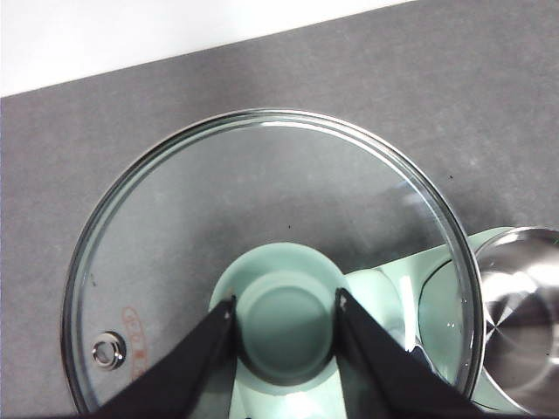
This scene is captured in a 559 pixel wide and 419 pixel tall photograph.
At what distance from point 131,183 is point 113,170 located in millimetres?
387

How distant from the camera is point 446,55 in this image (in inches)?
23.39

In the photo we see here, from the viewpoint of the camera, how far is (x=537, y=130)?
1.805 feet

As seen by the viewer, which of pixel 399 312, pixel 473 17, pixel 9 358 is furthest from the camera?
pixel 473 17

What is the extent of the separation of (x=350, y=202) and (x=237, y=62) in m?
0.266

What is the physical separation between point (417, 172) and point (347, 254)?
31.6 centimetres

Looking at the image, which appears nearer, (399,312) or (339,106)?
(399,312)

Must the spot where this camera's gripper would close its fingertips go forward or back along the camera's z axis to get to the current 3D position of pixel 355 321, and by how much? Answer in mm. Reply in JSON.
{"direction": "back", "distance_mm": 25}

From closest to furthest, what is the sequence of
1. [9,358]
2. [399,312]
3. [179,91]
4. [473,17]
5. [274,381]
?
[274,381]
[399,312]
[9,358]
[179,91]
[473,17]

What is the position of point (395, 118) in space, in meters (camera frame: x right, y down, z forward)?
(0.151, -0.127, 0.550)

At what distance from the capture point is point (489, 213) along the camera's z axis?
50.5 cm

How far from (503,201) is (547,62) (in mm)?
252

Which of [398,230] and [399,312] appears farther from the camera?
[398,230]

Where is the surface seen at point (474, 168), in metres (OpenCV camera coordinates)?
(0.249, -0.056, 0.527)

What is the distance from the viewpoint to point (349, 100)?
0.558 m

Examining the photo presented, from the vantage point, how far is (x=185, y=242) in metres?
0.455

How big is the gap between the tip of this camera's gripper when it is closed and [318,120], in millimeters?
76

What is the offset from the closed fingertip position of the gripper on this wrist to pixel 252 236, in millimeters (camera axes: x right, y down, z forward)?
(-40, 2, 344)

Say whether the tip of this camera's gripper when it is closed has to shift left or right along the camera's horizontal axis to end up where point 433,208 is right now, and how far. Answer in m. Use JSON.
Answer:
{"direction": "right", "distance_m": 0.058}

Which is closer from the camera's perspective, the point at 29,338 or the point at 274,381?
the point at 274,381

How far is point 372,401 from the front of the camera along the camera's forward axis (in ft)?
0.269

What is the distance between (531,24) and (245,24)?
0.448m

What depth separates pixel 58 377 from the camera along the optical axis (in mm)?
415

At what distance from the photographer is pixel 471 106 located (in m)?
0.561

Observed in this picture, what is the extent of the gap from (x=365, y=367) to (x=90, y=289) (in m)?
0.113

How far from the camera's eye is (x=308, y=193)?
485 millimetres

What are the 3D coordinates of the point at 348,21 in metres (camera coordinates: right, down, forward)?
(0.094, -0.288, 0.608)
